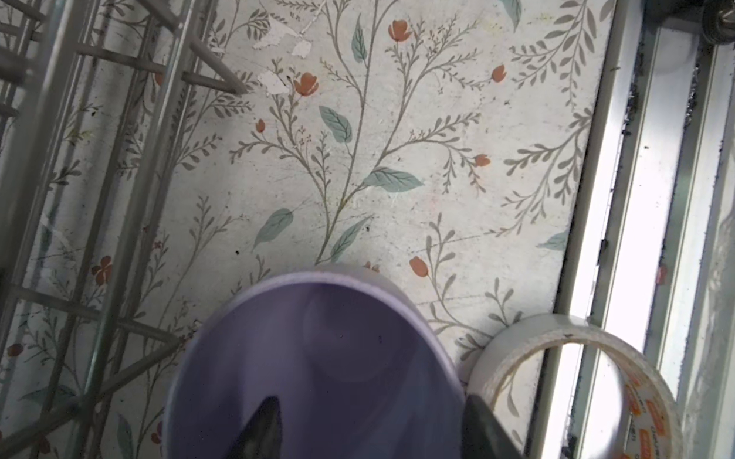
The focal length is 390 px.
Input: Estimate the distance from the camera to the surface at (405, 185). Answer in centimetres. Format: JSON
Output: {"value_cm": 20.7}
Input: Depth of the surface at (128, 114) from the viewer, in centimetres? Format: JSON
Output: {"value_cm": 21.3}
Input: Quick sanity check: the surface at (441, 43) more than 9 centimetres out from the camera? Format: JSON
Output: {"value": true}
Input: does the camera sit more than 15 centimetres from the surface at (703, 411)
Format: JSON
Output: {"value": true}
Input: For this image, determine the depth of the surface at (613, 104). Answer in centimetres. Format: JSON
Output: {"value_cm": 20.1}
Input: What's the depth of the surface at (341, 184) in this frame, in centimetres? Format: JSON
Output: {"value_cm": 20.9}
